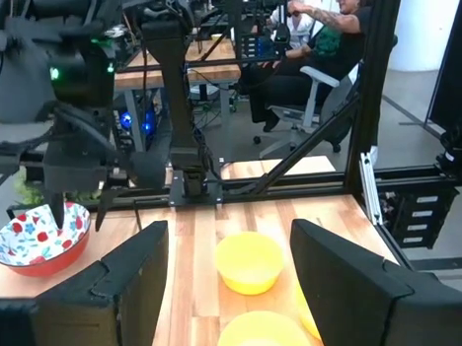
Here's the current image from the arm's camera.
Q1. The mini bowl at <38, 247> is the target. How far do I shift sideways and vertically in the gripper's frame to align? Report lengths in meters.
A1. 0.232 m to the left, then 0.174 m down

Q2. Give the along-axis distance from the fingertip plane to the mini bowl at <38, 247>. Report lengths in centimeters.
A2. 27.0 cm

